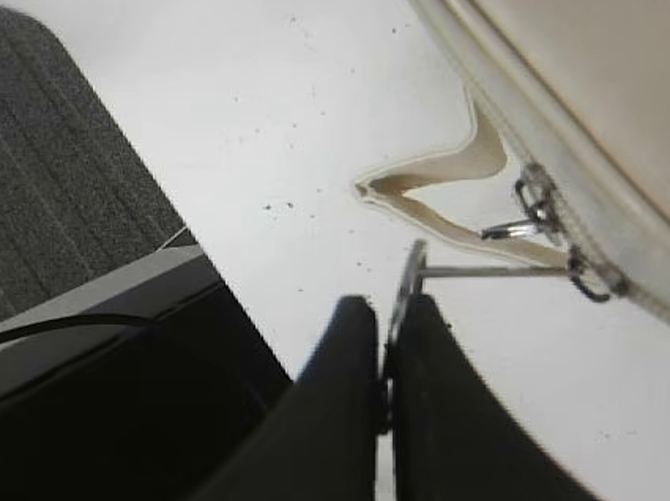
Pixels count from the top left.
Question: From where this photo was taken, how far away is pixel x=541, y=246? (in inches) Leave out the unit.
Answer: 9.7

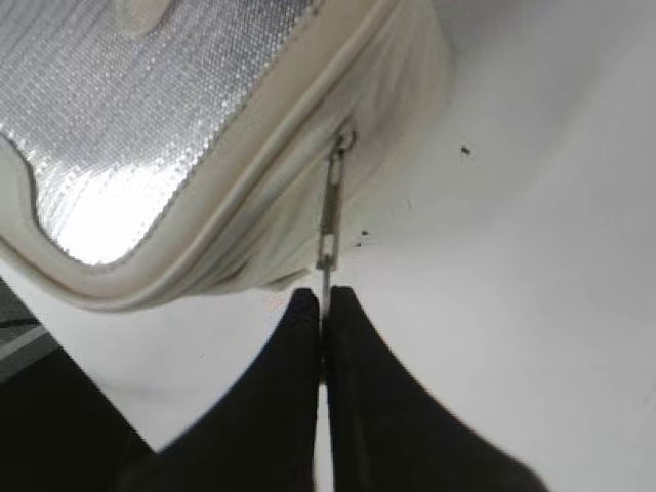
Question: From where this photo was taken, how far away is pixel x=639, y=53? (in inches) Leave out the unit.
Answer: 8.2

